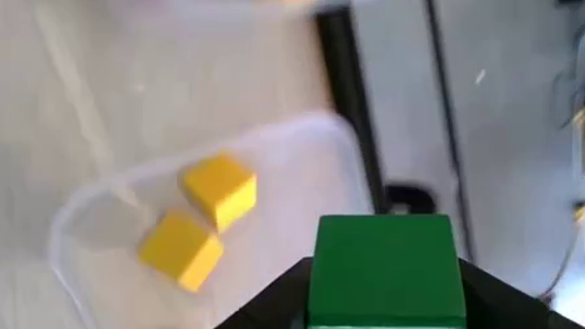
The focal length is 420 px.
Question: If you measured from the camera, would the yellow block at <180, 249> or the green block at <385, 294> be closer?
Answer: The green block

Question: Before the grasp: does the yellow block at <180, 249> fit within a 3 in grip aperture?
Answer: Yes

